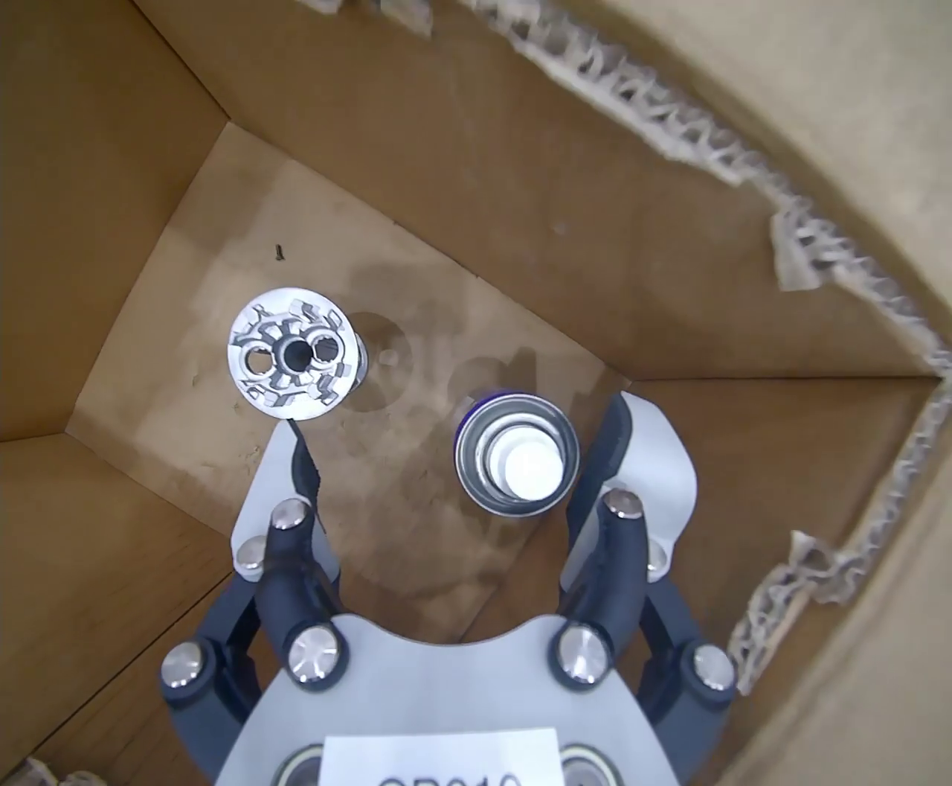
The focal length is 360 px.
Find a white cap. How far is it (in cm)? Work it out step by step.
Pixel: (523, 462)
Endpoints: (498, 436), (554, 492)
Size in pixels = √((554 - 498)² + (492 - 436)²) = 79 px
Actual size ≈ 2.4 cm
Distance from the camera = focal length × actual size / size in pixels = 360 × 2.4 / 79 = 10.9 cm
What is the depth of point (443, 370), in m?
0.210
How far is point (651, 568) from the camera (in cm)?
7.4
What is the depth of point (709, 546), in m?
0.115
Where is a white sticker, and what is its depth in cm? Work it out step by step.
Pixel: (523, 757)
Endpoints: (322, 757), (559, 757)
Size in pixels = 559 - 322 = 237 px
Actual size ≈ 3.3 cm
Distance from the camera = focal length × actual size / size in pixels = 360 × 3.3 / 237 = 5.0 cm
